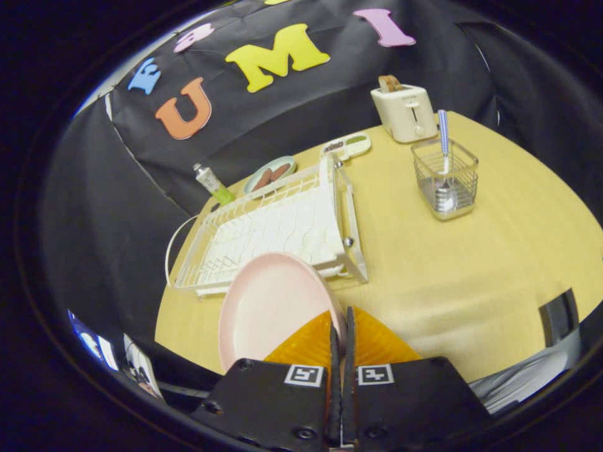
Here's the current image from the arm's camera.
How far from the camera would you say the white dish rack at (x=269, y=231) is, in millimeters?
It's roughly 423 millimeters from the lens.
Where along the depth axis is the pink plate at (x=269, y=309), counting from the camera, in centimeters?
21.2 centimeters, roughly.
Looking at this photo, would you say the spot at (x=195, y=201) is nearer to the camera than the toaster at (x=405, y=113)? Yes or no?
No.
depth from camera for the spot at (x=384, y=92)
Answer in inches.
I'd say 14.5 inches.
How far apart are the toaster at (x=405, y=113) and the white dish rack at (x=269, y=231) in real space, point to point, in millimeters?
It's about 442 millimeters.
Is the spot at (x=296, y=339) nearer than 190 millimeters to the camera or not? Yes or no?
Yes.
